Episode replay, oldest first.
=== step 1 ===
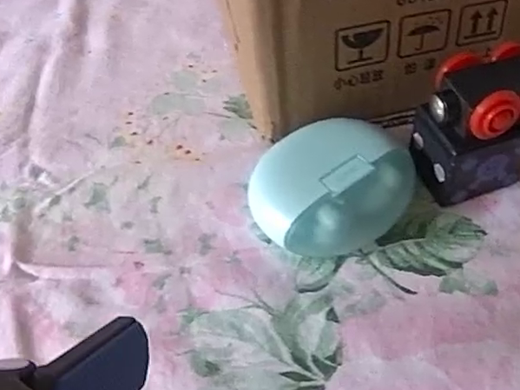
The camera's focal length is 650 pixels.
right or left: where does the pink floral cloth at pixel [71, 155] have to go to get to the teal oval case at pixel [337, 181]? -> right
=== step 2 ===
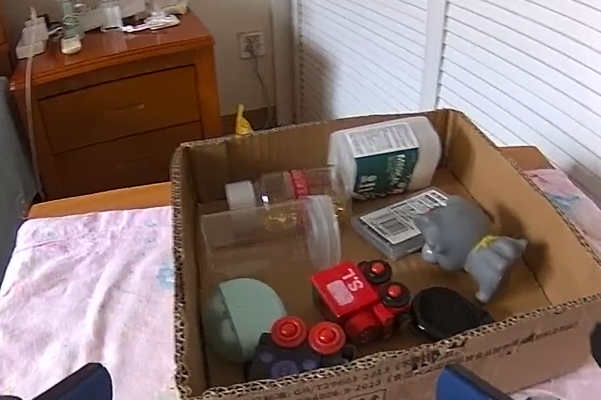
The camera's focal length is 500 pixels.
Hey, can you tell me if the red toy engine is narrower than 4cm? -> no
